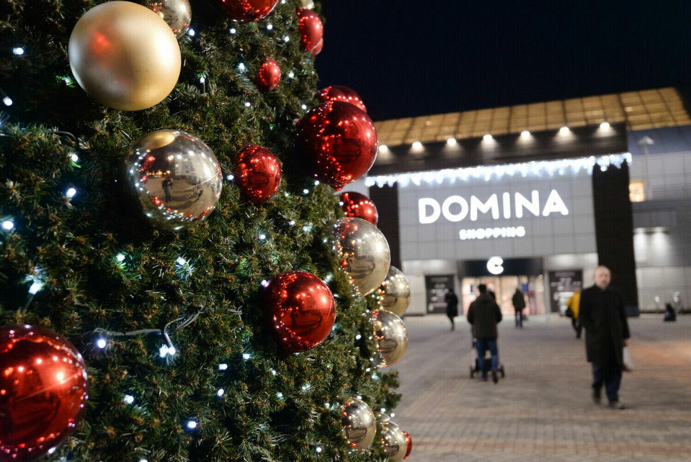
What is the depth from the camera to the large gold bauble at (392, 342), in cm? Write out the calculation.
Opposite edges: (384, 310), (386, 367)
Actual size parallel to the image plane ≈ 34.1 cm
Size in pixels = √((386 − 384)² + (367 − 310)²) = 57 px
Focal length ≈ 530 px
Depth = focal length × actual size / size in pixels = 530 × 34.1 / 57 = 317.1 cm
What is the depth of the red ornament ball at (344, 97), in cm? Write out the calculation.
Opposite edges: (315, 94), (365, 106)
Actual size parallel to the image plane ≈ 29.2 cm
Size in pixels = √((365 − 315)² + (106 − 94)²) = 51 px
Depth = focal length × actual size / size in pixels = 530 × 29.2 / 51 = 303.5 cm
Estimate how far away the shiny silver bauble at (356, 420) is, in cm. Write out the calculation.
Opposite edges: (358, 398), (358, 450)
Actual size parallel to the image plane ≈ 23.8 cm
Size in pixels = 450 − 398 = 52 px
Depth = focal length × actual size / size in pixels = 530 × 23.8 / 52 = 242.6 cm
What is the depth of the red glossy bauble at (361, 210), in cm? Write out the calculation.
Opposite edges: (340, 200), (377, 212)
Actual size parallel to the image plane ≈ 24.7 cm
Size in pixels = √((377 − 340)² + (212 − 200)²) = 39 px
Depth = focal length × actual size / size in pixels = 530 × 24.7 / 39 = 335.7 cm
